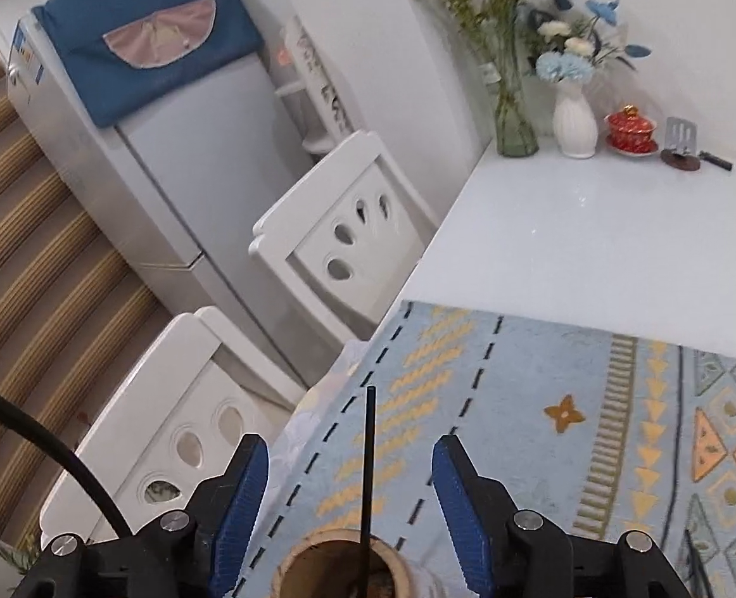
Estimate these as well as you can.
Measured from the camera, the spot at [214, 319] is 437 millimetres away.
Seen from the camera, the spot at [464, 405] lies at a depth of 390 millimetres.
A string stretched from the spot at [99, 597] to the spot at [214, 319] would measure 406 millimetres.
